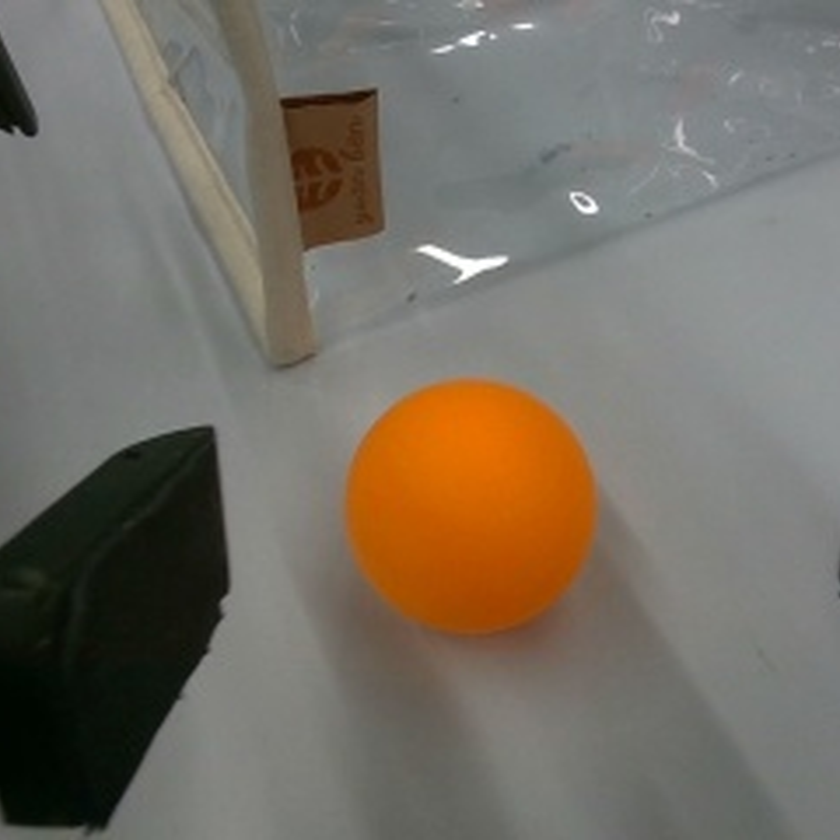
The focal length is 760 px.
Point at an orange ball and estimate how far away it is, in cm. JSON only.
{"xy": [467, 509], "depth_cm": 10.6}
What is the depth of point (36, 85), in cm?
23.3
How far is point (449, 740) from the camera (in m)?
0.123
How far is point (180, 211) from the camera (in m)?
0.197
